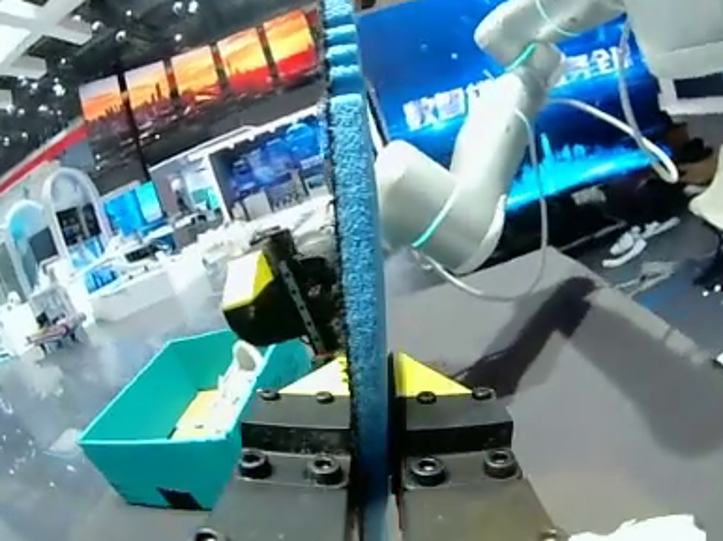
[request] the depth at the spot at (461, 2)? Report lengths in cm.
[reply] Somewhere near 186.3cm.
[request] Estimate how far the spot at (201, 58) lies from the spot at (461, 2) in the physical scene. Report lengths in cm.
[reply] 602.4cm
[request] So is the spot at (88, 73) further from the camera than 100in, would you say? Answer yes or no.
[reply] Yes
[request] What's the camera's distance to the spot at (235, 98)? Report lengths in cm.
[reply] Its depth is about 641.6cm.
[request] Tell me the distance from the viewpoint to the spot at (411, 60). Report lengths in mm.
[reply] 1996mm, roughly.
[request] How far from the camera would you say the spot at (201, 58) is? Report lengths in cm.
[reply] About 613.4cm from the camera.
